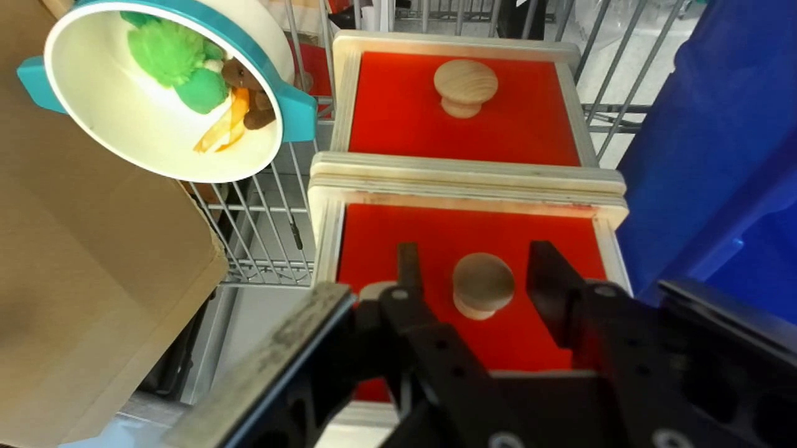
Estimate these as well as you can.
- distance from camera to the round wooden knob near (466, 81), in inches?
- roughly 9.1 inches
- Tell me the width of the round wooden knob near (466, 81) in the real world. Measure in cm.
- roughly 3.1 centimeters
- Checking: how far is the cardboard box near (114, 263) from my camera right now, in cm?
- roughly 36.1 centimeters
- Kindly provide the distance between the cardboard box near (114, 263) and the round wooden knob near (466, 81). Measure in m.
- roughly 0.306 meters
